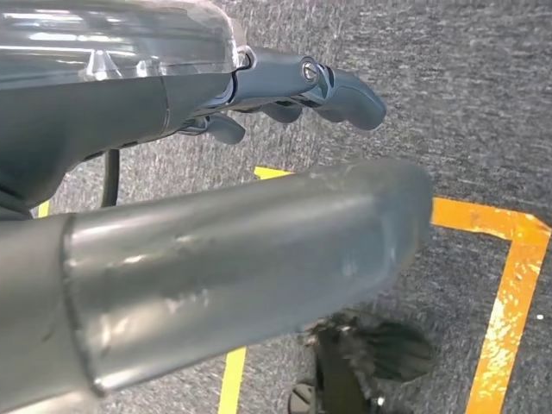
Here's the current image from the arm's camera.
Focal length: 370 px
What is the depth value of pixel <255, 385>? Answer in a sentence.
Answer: Looking through the camera, pixel <255, 385> is about 40.6 centimetres away.
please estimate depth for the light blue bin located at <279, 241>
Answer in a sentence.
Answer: I'd need a view that shows the light blue bin, and this one doesn't.
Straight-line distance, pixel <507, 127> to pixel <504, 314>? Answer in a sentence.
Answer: In the real scene, pixel <507, 127> and pixel <504, 314> are separated by 15.3 centimetres, point to point.
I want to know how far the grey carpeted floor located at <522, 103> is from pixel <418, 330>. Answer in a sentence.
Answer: The grey carpeted floor located at <522, 103> and pixel <418, 330> are 20.8 centimetres apart.
